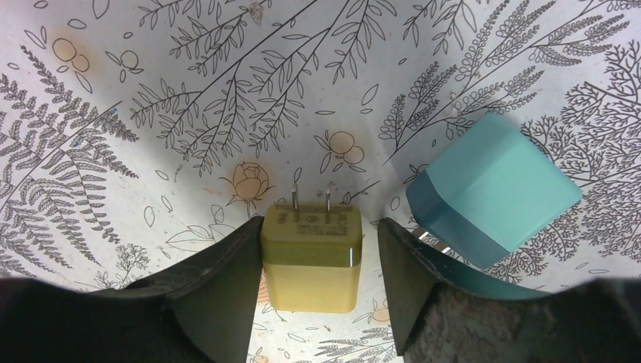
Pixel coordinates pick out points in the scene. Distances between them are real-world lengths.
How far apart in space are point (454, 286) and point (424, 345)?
2.3 cm

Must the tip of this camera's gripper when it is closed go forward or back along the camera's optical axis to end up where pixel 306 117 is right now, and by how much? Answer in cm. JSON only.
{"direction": "back", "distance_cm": 2.1}

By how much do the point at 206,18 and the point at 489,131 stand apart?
0.345 ft

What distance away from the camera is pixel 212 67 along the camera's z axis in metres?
0.120

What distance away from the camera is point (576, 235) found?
149mm

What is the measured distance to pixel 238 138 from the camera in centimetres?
13.4

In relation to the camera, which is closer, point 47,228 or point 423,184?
point 423,184

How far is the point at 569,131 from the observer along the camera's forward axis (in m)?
0.125

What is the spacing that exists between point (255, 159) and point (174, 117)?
36mm

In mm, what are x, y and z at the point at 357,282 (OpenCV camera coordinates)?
(14, 41, 139)

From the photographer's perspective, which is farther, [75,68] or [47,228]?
[47,228]

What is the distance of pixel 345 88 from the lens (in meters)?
0.121

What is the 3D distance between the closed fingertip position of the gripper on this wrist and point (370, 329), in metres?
0.082

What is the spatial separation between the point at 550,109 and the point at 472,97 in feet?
0.099

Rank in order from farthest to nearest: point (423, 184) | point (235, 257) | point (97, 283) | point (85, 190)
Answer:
1. point (97, 283)
2. point (85, 190)
3. point (423, 184)
4. point (235, 257)

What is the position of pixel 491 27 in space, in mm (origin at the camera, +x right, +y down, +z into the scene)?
(56, -53, 108)

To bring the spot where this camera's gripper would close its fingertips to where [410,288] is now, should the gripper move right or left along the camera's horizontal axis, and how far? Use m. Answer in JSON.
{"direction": "right", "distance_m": 0.027}

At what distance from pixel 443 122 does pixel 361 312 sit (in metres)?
0.114

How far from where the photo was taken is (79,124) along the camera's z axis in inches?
5.31

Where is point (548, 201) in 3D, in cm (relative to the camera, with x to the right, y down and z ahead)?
(7.8, 0.6, 11.2)

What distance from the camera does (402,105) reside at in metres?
0.123

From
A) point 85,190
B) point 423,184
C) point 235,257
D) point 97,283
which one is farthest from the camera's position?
point 97,283

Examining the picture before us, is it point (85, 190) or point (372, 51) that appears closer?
point (372, 51)

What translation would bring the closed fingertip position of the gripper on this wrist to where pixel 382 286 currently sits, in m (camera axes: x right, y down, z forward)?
(0.032, 0.035, 0.023)

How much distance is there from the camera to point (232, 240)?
0.367 feet

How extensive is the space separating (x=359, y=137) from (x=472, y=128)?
42 mm

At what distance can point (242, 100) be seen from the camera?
126 millimetres
